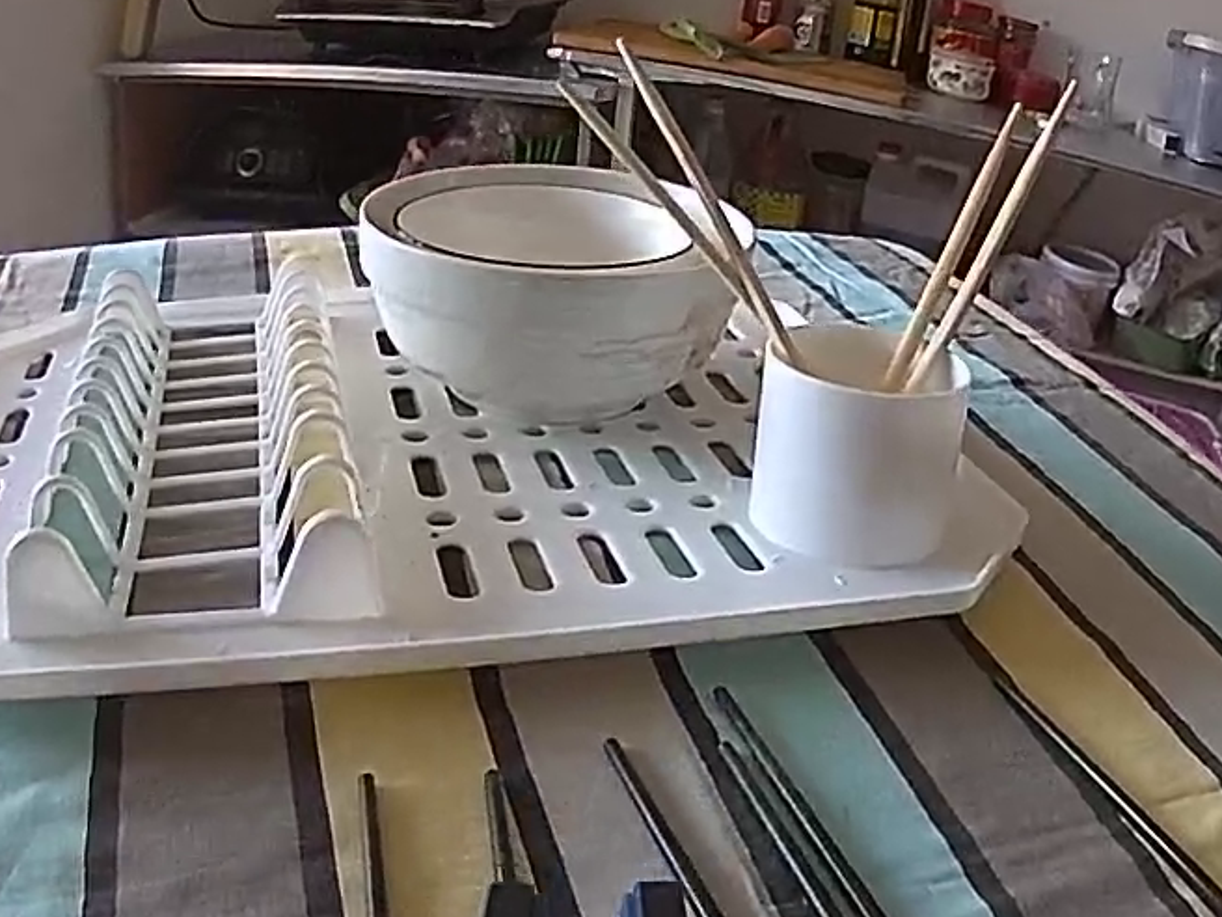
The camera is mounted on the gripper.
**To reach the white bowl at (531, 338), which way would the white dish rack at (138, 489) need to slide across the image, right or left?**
right

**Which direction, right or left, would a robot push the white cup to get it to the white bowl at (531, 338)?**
left

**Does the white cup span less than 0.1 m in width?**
yes

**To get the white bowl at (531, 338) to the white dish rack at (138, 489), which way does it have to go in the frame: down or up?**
down

